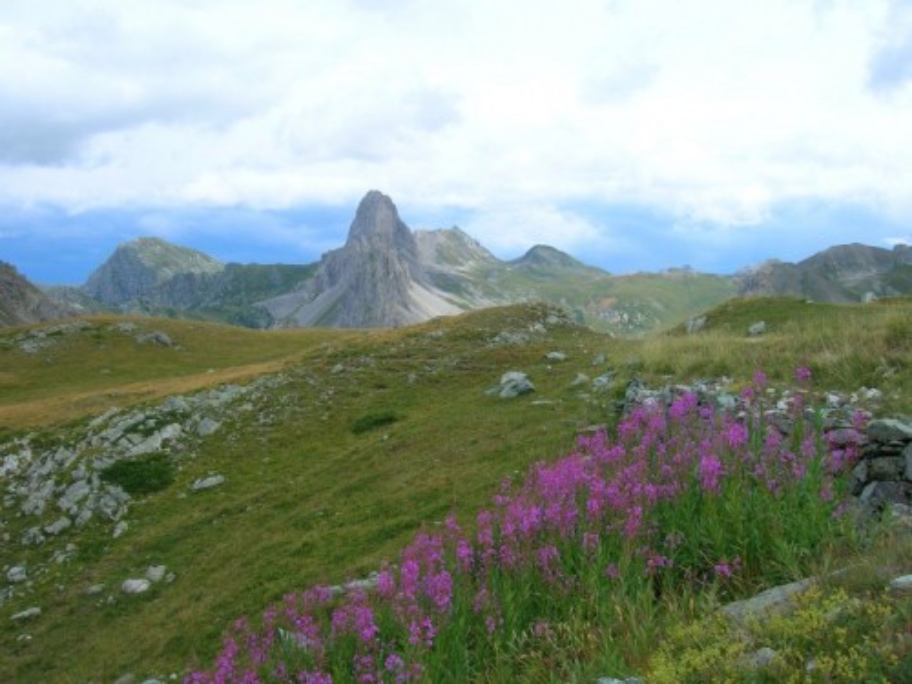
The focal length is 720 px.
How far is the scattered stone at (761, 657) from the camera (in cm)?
594.5
